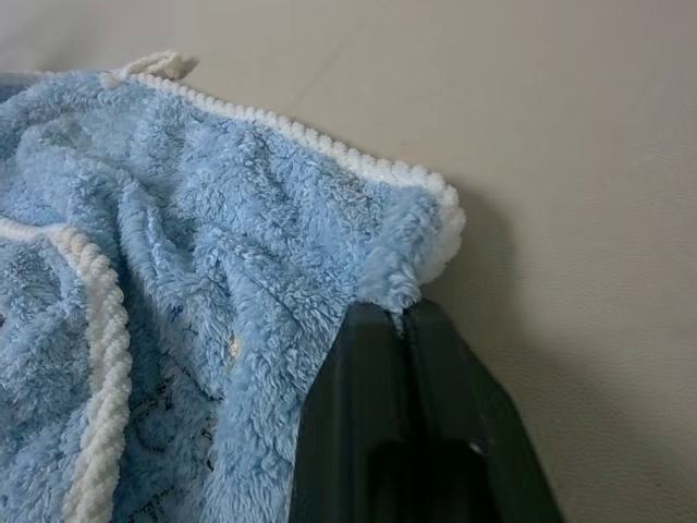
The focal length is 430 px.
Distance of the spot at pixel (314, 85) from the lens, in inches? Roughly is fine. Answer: 7
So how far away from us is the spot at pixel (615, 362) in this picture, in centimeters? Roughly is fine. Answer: 8
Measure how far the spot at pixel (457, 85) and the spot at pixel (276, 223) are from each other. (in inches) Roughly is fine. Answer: 3
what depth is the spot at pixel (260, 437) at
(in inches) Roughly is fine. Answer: 3
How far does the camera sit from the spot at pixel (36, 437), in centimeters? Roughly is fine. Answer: 9
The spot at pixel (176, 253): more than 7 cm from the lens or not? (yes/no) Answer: yes
